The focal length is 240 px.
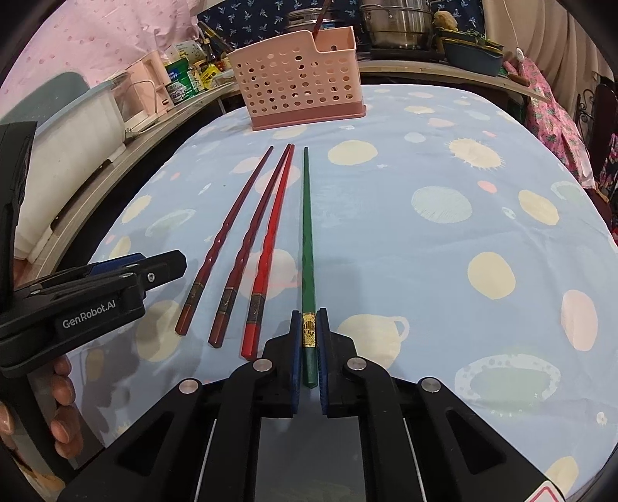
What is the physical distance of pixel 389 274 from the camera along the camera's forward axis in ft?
0.445

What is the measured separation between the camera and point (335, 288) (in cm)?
13.9

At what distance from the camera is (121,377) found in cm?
12.5

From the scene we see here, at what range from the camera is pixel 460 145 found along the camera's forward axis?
0.206 metres

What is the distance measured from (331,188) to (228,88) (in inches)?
24.57

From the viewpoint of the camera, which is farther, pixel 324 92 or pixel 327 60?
pixel 324 92

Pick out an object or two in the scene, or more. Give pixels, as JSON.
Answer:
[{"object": "blue basin", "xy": [471, 55]}]

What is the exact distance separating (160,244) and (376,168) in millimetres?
224

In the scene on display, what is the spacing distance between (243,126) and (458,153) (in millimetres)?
355

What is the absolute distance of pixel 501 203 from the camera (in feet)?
0.479

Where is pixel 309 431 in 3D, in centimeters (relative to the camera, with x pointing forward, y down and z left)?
(9.2, 8.1, 0.1)

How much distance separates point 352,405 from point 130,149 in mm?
546

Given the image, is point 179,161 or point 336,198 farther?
point 179,161

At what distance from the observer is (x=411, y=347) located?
4.20 inches

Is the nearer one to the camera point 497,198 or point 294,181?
point 497,198

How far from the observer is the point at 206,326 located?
141mm

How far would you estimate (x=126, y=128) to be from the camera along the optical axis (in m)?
0.433

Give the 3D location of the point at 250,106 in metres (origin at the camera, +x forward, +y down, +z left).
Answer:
(0.316, -0.243, 0.096)
